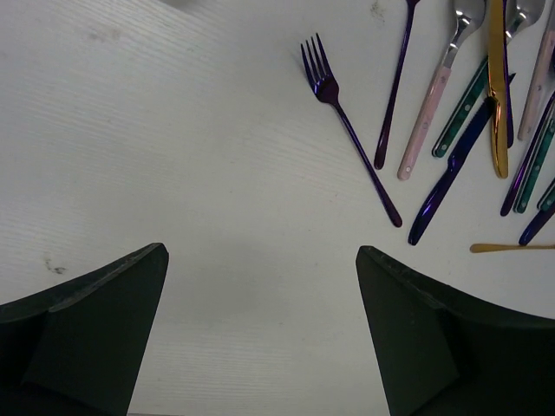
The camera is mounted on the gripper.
**Question:** If the image were flipped top to bottom before planning, on which side, left or right, would the purple handle @ (x=388, y=204) appear?
A: left
B: right
**Answer:** B: right

**Question:** Would a rightward sideways sweep of the gripper, in the camera's view, be the direction that could clip the purple handle @ (x=388, y=204)?
A: no
B: yes
**Answer:** B: yes

**Question:** Which side, right or left, should the arm veer to deliberately nudge the pink handle @ (x=440, y=80)?
A: left
B: right
**Answer:** B: right

**Question:** If the photo were a map with north at the top, would the pink handle @ (x=440, y=80) be south of the purple handle @ (x=388, y=204)?
A: no
B: yes
**Answer:** A: no

